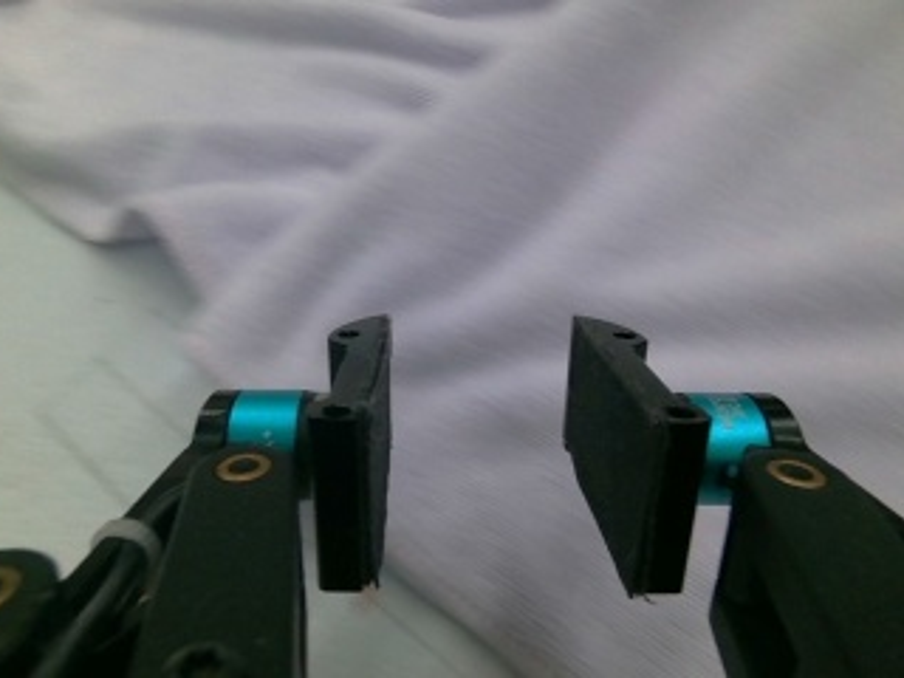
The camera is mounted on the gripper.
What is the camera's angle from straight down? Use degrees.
32 degrees.
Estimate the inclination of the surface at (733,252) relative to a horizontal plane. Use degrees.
0 degrees.
